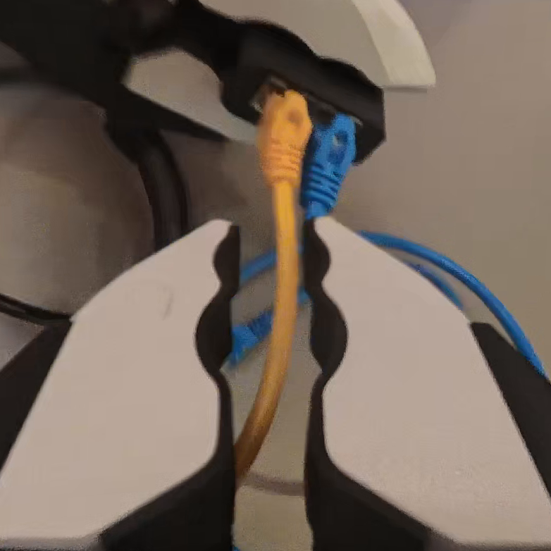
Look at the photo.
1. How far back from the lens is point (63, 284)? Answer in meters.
0.249 meters.
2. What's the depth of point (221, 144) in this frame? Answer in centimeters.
29.5 centimeters.
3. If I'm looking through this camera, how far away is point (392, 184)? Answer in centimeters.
31.4 centimeters.
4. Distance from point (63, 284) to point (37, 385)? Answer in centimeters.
17.8 centimeters.
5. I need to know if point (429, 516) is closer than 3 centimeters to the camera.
No.
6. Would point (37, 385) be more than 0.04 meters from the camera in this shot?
Yes.
